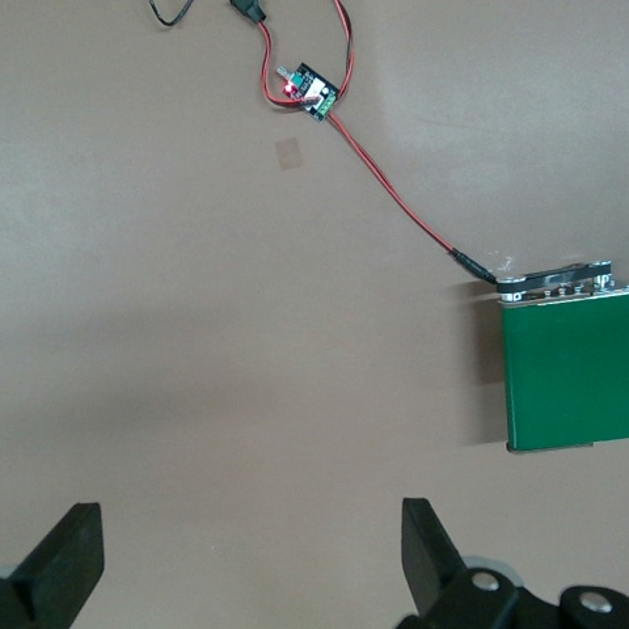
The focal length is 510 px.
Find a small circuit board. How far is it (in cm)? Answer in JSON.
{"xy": [304, 84], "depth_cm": 50.2}
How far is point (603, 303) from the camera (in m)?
0.478
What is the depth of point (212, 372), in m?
0.576
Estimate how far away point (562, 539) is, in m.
0.606
